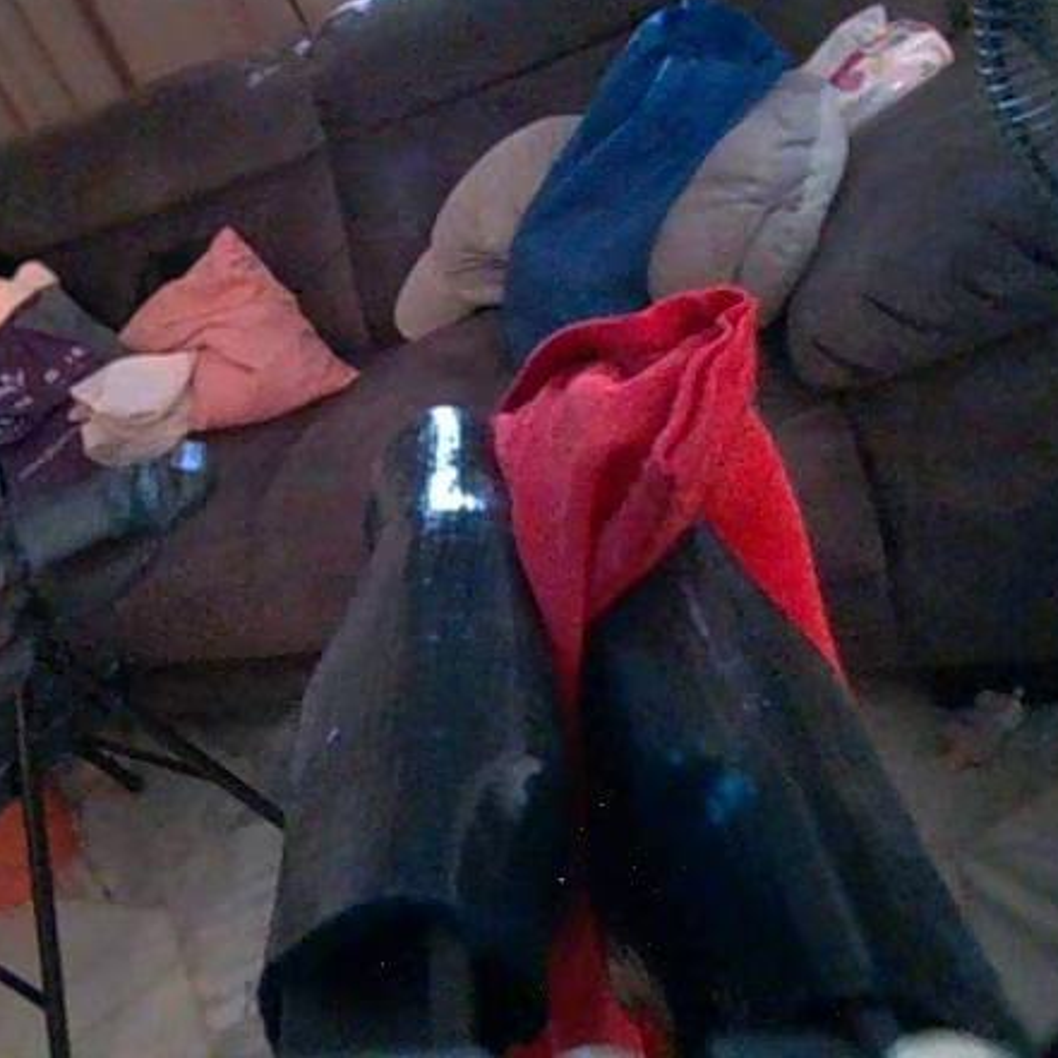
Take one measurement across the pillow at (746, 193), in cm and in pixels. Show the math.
True size: about 12.0 cm
Edge pixels: (698, 169), (818, 229)
Size in the image = sqrt((818 - 698)^2 + (229 - 169)^2) = 134 px
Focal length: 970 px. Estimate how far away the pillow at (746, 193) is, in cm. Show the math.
Depth = focal length * true size / size in the image = 970 * 12.0 / 134 = 86.9 cm
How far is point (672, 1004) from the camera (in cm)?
6.0
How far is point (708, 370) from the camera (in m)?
0.073
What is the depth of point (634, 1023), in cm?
6.4
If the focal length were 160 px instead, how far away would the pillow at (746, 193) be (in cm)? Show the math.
Depth = focal length * true size / size in the image = 160 * 12.0 / 134 = 14.3 cm
